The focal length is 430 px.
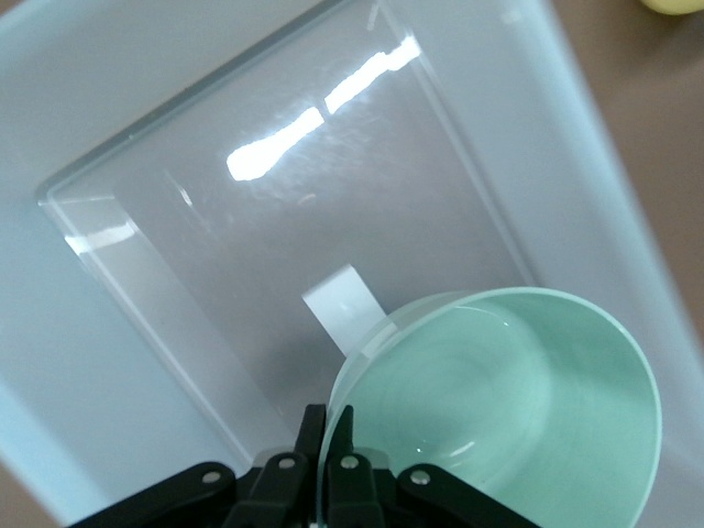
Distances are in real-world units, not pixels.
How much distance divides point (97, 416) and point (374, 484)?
161 mm

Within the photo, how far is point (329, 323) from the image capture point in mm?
254

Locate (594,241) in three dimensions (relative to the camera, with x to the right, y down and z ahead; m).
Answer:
(0.143, -0.016, 0.254)

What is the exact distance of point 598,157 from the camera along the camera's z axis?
0.24 m

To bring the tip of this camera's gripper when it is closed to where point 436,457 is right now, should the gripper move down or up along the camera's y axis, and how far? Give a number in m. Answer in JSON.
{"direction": "down", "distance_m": 0.023}

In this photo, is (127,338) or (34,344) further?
(127,338)

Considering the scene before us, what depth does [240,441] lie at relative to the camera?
266mm

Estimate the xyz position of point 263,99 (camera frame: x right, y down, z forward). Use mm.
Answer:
(-49, -90, 227)

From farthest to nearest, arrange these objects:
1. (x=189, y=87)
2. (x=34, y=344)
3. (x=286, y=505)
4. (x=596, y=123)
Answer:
(x=596, y=123) → (x=189, y=87) → (x=34, y=344) → (x=286, y=505)

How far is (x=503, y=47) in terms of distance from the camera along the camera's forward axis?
0.23m

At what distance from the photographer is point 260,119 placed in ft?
0.75

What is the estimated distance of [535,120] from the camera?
0.24 meters

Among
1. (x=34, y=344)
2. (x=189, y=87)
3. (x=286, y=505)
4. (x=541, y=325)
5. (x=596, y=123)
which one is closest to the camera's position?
(x=286, y=505)

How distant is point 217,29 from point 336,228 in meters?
0.11

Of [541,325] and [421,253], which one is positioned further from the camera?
[421,253]

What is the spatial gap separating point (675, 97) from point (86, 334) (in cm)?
34.9

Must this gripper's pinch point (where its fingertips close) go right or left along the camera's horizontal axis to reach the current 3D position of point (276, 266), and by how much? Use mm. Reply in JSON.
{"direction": "left", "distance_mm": 35}

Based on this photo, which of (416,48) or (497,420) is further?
(416,48)

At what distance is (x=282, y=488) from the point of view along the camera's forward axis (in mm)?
105

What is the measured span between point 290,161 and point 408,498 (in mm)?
181

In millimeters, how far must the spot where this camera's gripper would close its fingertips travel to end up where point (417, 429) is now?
46

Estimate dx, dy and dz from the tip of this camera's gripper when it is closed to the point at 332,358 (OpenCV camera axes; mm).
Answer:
(-3, -8, 94)

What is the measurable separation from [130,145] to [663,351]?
343 millimetres

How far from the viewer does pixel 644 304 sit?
26.4 cm

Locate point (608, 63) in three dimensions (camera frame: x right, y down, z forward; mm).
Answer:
(141, -114, 235)

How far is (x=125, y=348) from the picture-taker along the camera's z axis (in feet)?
0.78

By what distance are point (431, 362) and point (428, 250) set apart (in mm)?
84
